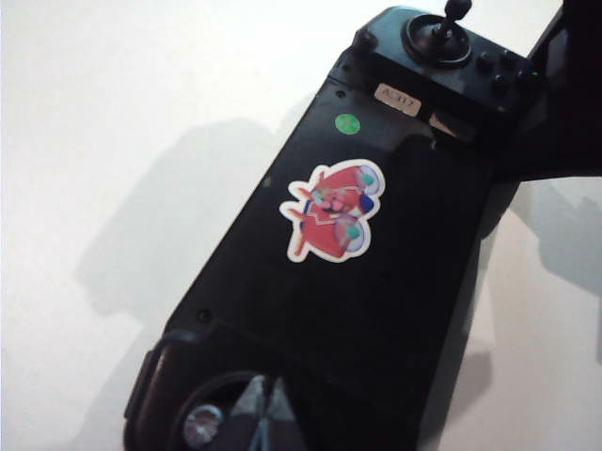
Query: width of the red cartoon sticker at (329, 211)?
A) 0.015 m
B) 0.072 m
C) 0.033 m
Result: C) 0.033 m
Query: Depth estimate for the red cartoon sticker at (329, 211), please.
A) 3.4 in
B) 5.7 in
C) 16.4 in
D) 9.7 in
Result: B) 5.7 in
